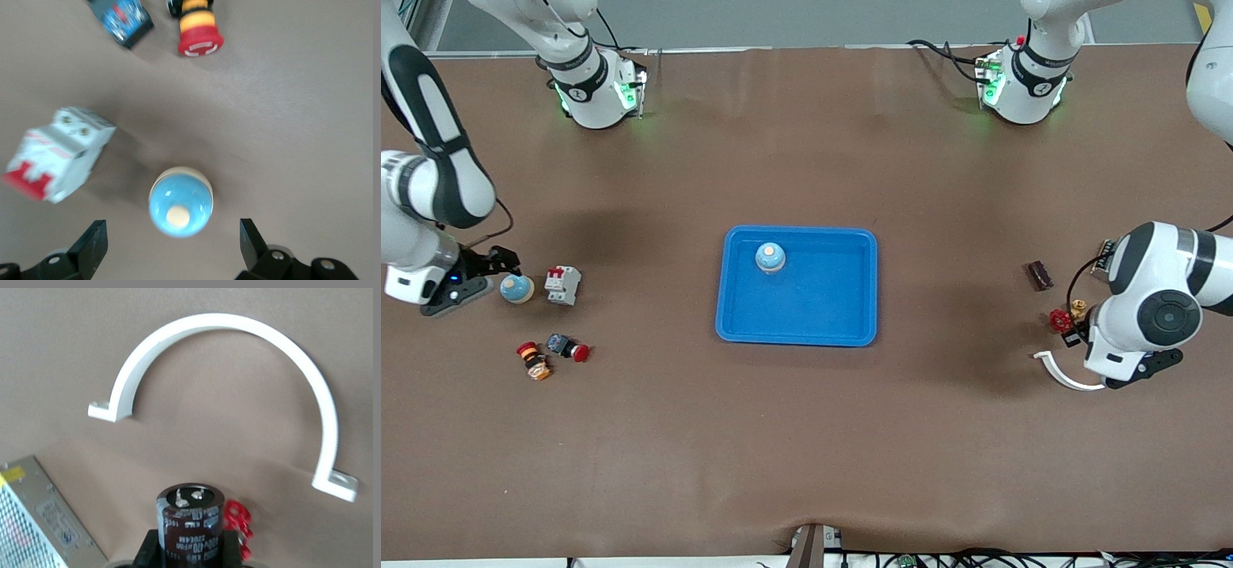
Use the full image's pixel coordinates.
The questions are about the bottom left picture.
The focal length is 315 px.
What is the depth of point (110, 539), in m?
0.299
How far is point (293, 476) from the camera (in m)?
0.227
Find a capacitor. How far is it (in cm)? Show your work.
Location: (188, 540)
Edges: (159, 543), (221, 543)
Span in pixels = 221 − 159 = 62 px
Physical span ≈ 2.7 cm
Depth = focal length × physical span ÷ span in pixels = 315 × 2.7 ÷ 62 = 13.7 cm
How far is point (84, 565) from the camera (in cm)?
28.6
